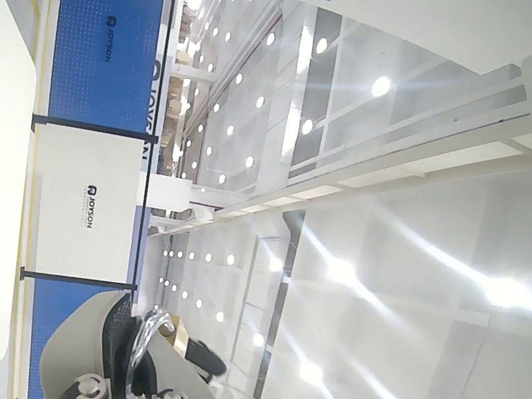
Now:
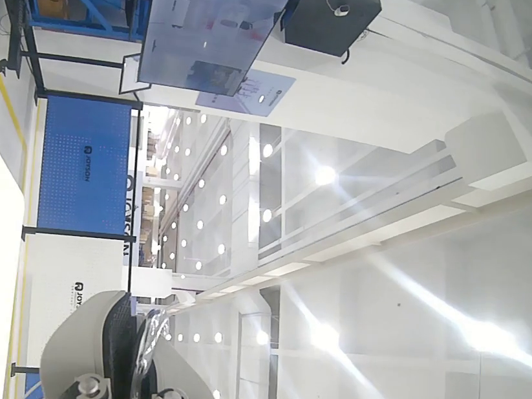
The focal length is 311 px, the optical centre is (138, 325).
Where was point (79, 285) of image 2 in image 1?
[92, 189]
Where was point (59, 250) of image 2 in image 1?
[71, 146]
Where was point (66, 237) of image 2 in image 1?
[80, 131]
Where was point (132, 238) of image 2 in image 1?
[153, 139]
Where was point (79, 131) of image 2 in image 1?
out of view
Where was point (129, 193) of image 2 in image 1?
[155, 84]
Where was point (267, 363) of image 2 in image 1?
[276, 290]
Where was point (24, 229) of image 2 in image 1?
[34, 118]
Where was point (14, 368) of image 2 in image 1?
[23, 272]
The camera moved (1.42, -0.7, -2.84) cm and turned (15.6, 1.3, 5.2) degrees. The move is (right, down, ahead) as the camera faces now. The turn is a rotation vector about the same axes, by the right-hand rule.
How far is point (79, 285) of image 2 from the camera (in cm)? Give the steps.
Match in image 1: (92, 189)
Lens distortion: small
Corrected for the turn = (92, 189) rotated by (-15.6, -1.3, -5.2) degrees = (81, 285)
Parallax in x = 81 − 79 = 2 px, too small to triangulate
Depth by eye ≈ 321.4 cm
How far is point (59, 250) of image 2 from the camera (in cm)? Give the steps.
Match in image 1: (71, 146)
Lens distortion: small
Corrected for the turn = (71, 146) rotated by (-15.6, -1.3, -5.2) degrees = (60, 251)
Parallax in x = 60 − 59 = 1 px, too small to triangulate
Depth by eye ≈ 317.6 cm
